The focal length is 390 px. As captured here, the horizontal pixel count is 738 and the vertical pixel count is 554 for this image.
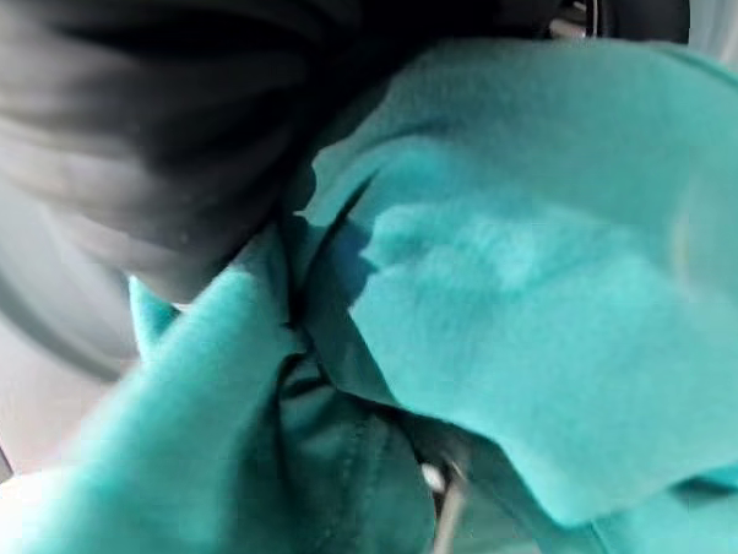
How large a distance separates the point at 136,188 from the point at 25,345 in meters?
0.198

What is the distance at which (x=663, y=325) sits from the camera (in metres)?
0.076

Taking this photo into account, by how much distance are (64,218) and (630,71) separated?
11.5 cm

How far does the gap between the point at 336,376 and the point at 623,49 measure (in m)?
0.083

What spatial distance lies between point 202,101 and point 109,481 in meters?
0.065

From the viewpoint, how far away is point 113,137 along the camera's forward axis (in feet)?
0.210

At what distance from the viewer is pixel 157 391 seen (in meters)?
0.068

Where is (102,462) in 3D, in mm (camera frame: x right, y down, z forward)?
(-45, 32, 62)

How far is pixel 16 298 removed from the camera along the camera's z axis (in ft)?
0.591

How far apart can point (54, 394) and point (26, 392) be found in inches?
0.55

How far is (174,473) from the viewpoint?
6.5 centimetres

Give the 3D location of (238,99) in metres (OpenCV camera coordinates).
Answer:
(-0.023, -0.031, 0.068)

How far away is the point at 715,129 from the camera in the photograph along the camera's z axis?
2.89 inches

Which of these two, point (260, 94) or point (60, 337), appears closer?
point (260, 94)

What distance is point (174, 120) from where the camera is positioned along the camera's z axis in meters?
0.064

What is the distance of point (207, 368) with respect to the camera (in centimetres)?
7.1

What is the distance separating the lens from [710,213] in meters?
0.075

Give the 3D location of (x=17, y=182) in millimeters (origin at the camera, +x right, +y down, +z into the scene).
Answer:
(-67, -18, 72)

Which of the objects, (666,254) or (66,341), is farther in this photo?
(66,341)

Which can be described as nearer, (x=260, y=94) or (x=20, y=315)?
(x=260, y=94)
